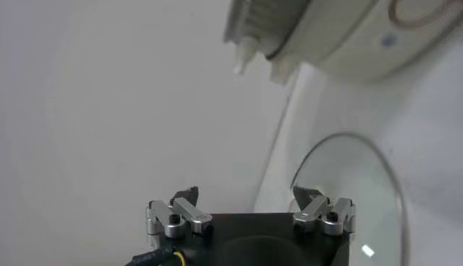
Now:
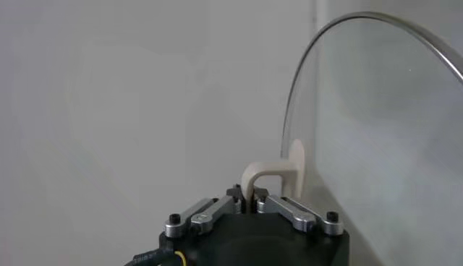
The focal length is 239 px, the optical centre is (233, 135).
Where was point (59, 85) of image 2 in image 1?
[63, 68]
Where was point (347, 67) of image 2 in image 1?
[297, 148]
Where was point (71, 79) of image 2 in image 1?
[76, 68]
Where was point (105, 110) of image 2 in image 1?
[96, 104]
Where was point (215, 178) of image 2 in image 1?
[169, 193]
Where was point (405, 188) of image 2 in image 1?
hidden
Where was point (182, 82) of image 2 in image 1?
[173, 106]
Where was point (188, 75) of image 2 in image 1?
[179, 103]
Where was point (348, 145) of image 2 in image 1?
[280, 203]
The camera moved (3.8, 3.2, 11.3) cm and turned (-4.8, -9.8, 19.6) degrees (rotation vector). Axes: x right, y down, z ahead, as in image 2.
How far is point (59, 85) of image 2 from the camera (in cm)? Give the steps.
Same point in image 1: (63, 68)
Lens distortion: small
Corrected for the turn = (63, 68) rotated by (4.8, 9.8, -19.6) degrees = (102, 104)
Disparity in x = 102 - 59 = 43 px
Pixels from centre = 102 - 233 = -131 px
Depth = (focal length * move right - pixels from centre * move ahead) / disparity = (239 * 3.8 - (-131) * 11.3) / 43 = (908.2 - (-1480.3)) / 43 = 2388.5 / 43 = 55.5 cm
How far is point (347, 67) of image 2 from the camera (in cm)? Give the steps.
Same point in image 1: (297, 148)
Lens distortion: small
Corrected for the turn = (297, 148) rotated by (4.8, 9.8, -19.6) degrees = (340, 98)
Disparity in y = 98 - 67 = 31 px
Pixels from centre = 98 - 135 = -37 px
Depth = (focal length * move down - pixels from centre * move ahead) / disparity = (239 * 3.2 - (-37) * 11.3) / 31 = (764.8 - (-418.1)) / 31 = 1182.9 / 31 = 38.2 cm
